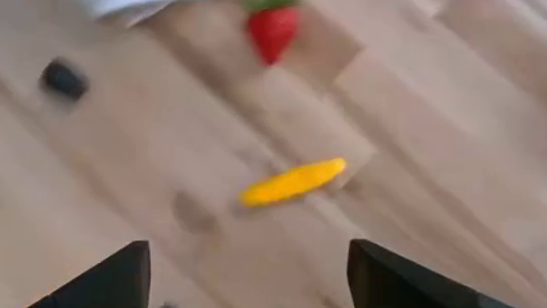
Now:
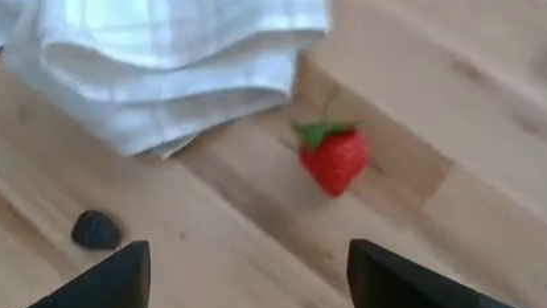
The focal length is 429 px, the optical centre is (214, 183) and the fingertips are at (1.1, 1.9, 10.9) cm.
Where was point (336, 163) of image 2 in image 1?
[273, 26]
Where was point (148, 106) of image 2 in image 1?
out of view
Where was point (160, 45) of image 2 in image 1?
out of view
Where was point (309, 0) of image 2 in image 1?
out of view
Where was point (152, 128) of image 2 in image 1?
out of view
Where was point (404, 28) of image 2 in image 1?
out of view
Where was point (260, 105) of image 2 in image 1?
out of view
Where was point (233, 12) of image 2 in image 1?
out of view
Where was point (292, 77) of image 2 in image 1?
out of view
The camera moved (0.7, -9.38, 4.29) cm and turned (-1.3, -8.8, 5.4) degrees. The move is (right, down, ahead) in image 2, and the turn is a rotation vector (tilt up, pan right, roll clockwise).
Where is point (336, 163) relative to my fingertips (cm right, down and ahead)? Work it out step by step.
Same point in image 1: (273, 26)
Lens distortion: small
Without the rotation = (273, 26) rotated by (1.3, 8.8, -5.4) degrees = (326, 1)
Shift in y = 1 − 163 = -162 px
Pixels from centre = 1 − 183 = -182 px
Depth = (focal length × move down − pixels from centre × move ahead) / shift = (429 × (-9.38) − (-182) × 4.29) / (-162) = (-4024.02 − (-780.78)) / (-162) = -3243.24 / (-162) = 20.0 cm
Right of the camera = (x − centre x) × depth / focal length = (336 − 214) × 20.0 / 429 = 5.7 cm
Down from the camera = (y − centre y) × depth / focal length = (163 − 183) × 20.0 / 429 = -0.9 cm
Offset = (right, down, depth) − fingertips = (5.7, -0.9, 20.0) − (1.1, 1.9, 10.9) = (4.6, -2.8, 9.1) cm
If I closed now, would that point be between the fingertips? no
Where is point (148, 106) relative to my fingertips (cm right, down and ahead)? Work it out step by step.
Same point in image 1: out of view, so can't triangulate
Depth ≈ 22.5 cm
Right of the camera = (x − centre x) × depth / focal length = (148 − 214) × 22.5 / 429 = -3.5 cm
Down from the camera = (y − centre y) × depth / focal length = (106 − 183) × 22.5 / 429 = -4.0 cm
Offset = (right, down, depth) − fingertips = (-3.5, -4.0, 22.5) − (1.1, 1.9, 10.9) = (-4.6, -5.9, 11.6) cm
If I closed now, would that point be between the fingertips? no
